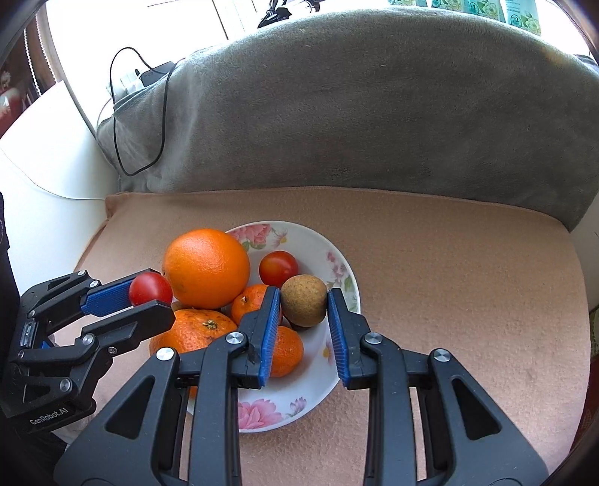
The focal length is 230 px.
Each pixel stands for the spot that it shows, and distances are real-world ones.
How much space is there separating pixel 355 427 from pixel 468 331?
105 mm

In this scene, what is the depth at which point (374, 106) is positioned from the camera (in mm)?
151

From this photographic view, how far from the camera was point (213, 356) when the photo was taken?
0.218ft

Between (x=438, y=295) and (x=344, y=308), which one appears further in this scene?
(x=438, y=295)

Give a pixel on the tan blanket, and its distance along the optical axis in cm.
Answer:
[468,284], 14.6 cm

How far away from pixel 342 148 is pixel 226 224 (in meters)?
0.159

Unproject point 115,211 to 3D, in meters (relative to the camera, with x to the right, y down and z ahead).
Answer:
(-0.444, -0.060, 0.418)

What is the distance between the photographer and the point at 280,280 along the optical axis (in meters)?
0.174

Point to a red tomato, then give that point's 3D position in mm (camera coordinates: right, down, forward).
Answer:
(279, 267), at (-17, 24, 174)

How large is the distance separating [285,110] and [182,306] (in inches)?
7.37

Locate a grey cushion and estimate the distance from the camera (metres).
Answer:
(374,112), 0.155 metres

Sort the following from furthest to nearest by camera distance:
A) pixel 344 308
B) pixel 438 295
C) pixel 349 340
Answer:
pixel 438 295 > pixel 344 308 > pixel 349 340

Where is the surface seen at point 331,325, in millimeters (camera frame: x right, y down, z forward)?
(14, 41, 100)

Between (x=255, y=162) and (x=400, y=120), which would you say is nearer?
(x=400, y=120)

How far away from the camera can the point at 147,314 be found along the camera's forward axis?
0.088 metres

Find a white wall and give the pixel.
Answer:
(41, 157)

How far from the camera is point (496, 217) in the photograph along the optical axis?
0.164 meters

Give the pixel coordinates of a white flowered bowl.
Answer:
(318, 243)

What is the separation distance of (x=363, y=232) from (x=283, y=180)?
10.4cm

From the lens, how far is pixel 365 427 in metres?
0.108

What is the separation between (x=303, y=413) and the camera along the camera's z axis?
10.4 cm

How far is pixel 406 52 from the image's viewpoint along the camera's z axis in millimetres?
107

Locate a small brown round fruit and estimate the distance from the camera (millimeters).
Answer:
(303,305), 112 millimeters
